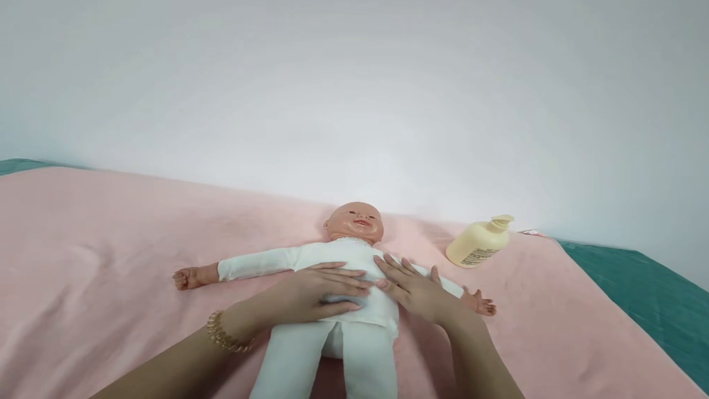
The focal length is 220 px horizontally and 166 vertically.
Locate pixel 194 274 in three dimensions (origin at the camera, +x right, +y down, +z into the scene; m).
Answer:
(-0.235, 0.147, 0.328)

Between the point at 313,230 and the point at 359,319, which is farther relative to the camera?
the point at 313,230

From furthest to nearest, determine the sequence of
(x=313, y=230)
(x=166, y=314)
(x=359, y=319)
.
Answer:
(x=313, y=230) → (x=166, y=314) → (x=359, y=319)

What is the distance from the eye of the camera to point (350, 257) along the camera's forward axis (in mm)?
367

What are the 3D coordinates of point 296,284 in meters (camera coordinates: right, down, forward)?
(-0.068, 0.133, 0.260)

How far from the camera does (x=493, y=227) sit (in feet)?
1.27

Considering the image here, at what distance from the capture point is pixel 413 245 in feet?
1.61

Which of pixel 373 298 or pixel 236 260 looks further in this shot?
pixel 236 260

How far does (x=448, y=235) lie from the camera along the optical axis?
558 millimetres

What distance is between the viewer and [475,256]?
0.42 metres

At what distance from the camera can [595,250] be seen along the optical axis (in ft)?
2.07

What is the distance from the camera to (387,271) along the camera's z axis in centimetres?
34.2

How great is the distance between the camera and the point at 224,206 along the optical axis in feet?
1.64

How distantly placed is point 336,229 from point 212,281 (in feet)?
0.69

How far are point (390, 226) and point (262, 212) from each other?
30.2 centimetres

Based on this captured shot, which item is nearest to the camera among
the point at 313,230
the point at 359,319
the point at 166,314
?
the point at 359,319

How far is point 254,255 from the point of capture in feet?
1.13

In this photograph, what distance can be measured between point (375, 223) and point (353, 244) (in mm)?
65

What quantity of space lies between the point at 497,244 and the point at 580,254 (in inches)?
16.49

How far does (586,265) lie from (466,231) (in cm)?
41.3

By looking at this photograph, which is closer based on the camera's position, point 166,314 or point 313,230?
point 166,314

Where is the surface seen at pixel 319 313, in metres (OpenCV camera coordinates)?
(-0.041, 0.179, 0.260)

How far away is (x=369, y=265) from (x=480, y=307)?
201 mm
